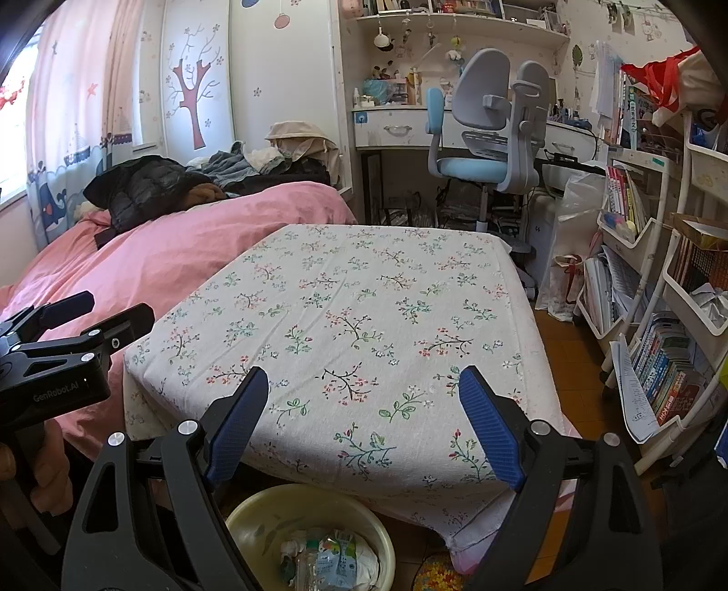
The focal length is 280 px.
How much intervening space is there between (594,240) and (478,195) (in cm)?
94.1

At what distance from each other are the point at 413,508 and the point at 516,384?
0.181 m

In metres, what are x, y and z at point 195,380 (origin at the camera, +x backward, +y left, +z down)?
(-0.238, 0.168, 0.085)

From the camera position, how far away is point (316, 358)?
0.887 ft

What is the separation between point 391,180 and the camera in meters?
1.730

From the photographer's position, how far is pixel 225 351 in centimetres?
28.0

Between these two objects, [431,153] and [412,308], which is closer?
[412,308]

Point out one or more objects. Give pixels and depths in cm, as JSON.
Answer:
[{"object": "yellow basin", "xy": [269, 505], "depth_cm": 28.5}, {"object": "floral-cloth table", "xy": [364, 318], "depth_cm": 32.7}]

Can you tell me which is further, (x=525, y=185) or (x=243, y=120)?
(x=243, y=120)

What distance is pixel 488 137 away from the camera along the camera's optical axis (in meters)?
0.771

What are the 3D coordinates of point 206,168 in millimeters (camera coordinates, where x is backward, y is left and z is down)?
(-1049, 715, -583)

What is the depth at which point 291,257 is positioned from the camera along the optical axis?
1.621 ft

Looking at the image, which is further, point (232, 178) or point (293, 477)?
point (232, 178)

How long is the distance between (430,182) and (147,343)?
173.6 cm

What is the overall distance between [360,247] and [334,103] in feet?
3.171

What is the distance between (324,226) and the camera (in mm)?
622

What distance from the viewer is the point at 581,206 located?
69.8cm

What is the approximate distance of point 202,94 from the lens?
3.648 ft
